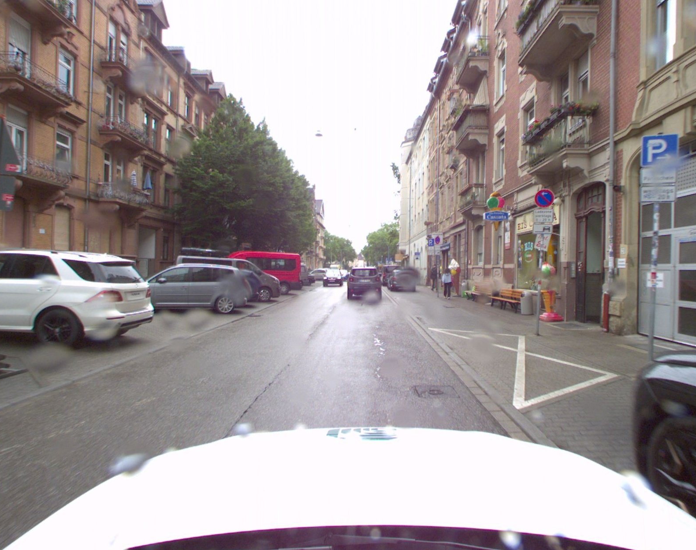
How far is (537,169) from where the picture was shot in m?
12.6

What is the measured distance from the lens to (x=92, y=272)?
7.85 metres

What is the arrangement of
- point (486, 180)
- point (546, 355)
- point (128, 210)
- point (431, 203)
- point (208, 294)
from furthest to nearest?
point (431, 203)
point (128, 210)
point (486, 180)
point (208, 294)
point (546, 355)

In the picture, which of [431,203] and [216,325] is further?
[431,203]

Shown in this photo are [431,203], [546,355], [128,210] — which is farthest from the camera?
[431,203]

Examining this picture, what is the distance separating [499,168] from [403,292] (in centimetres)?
1049

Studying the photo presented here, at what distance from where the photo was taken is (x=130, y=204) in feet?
78.4

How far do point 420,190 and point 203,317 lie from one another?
111 feet

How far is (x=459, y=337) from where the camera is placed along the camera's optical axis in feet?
30.3

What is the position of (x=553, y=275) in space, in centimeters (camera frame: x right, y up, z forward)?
(665, -1, 1361)

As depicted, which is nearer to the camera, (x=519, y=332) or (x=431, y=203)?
(x=519, y=332)

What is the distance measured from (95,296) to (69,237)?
53.1 feet

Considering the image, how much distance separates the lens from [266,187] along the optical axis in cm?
2806

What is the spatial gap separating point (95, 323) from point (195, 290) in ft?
21.5

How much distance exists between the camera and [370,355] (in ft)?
24.5

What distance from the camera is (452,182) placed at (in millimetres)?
27224

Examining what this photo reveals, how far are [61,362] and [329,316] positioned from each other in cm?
813

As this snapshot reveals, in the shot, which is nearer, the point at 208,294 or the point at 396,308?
the point at 208,294

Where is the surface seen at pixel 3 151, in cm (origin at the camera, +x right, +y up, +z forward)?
(-458, 163, 576)

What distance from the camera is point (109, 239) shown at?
2417cm

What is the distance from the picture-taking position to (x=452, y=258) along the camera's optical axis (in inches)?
1064

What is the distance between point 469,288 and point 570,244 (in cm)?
1094

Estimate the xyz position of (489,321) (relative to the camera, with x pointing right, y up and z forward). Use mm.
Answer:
(3954, -1289, 11870)
